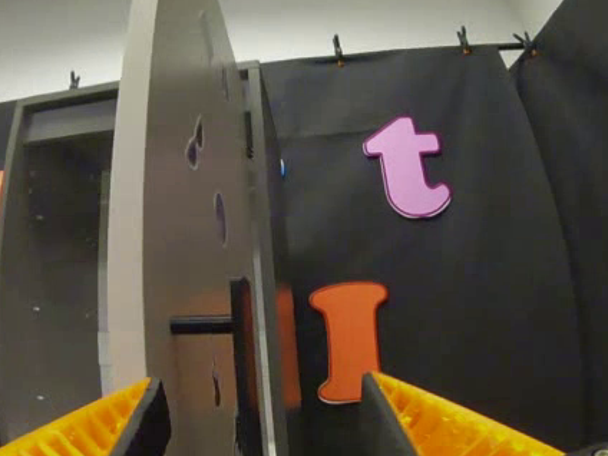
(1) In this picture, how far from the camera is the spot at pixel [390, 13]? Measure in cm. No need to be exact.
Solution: 184 cm
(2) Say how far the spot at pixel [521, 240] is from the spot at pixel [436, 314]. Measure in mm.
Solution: 304 mm
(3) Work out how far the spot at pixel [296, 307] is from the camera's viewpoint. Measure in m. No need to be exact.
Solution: 1.15 m
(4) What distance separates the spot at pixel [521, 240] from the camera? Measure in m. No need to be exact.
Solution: 1.10 m
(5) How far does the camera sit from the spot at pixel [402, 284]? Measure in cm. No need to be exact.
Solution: 114 cm
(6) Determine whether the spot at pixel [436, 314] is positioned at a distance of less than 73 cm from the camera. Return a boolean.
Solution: false
